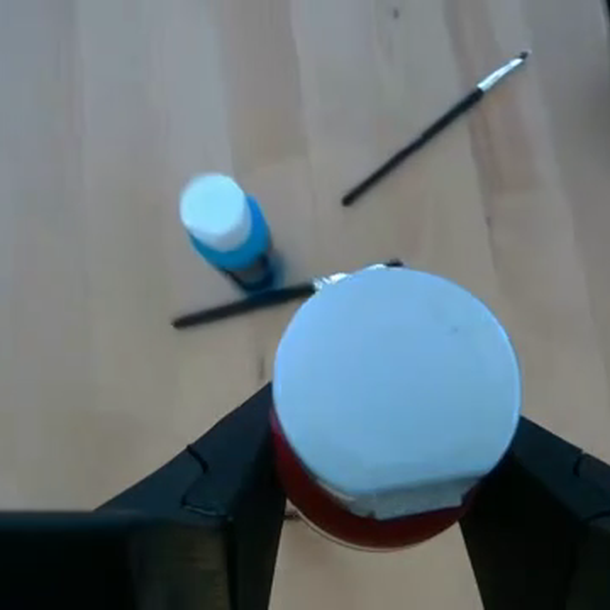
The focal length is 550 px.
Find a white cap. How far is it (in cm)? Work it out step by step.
Pixel: (216, 214)
Edges: (216, 173), (216, 249)
Size in pixels = 249 - 173 = 76 px
True size ≈ 3.1 cm
Depth = focal length · true size / size in pixels = 550 · 3.1 / 76 = 22.4 cm
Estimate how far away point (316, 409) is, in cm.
5.9
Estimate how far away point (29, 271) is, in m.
0.330
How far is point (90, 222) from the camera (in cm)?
33.2
